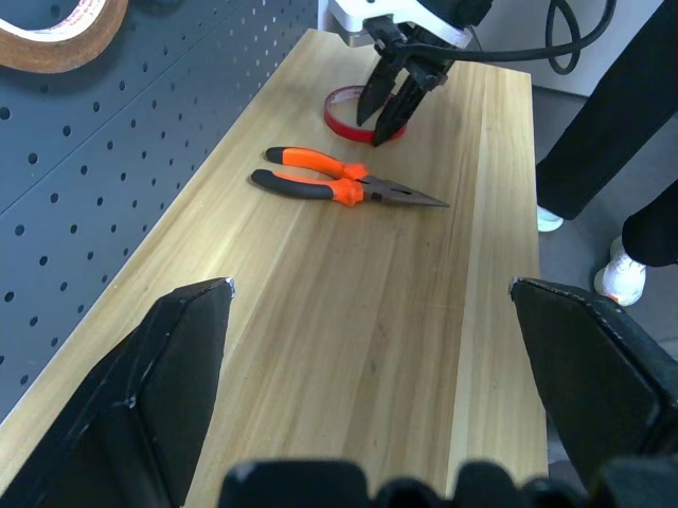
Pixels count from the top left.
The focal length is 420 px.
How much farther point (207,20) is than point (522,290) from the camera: 20.8 centimeters.
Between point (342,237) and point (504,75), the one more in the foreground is point (342,237).
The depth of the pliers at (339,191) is 35.0 centimeters.
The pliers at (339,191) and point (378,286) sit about 9.1 centimeters from each other.
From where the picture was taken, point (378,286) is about 31.1 centimeters away.
